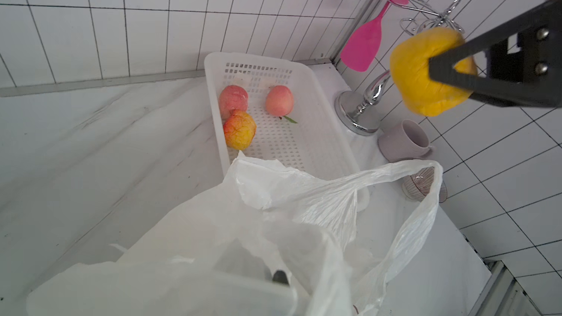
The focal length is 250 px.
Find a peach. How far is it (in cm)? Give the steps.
Position in the image: (280, 97)
Edge pixels: (265, 100), (293, 100)
Size in the image = 293 - 265 = 28 px
Actual size ≈ 6.4 cm
Depth = focal length · actual size / size in the image = 250 · 6.4 / 28 = 57.1 cm
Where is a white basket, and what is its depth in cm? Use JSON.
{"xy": [310, 146], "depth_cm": 57.0}
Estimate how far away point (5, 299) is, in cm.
29.3
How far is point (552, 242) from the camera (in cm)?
55.0
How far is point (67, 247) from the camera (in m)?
0.34
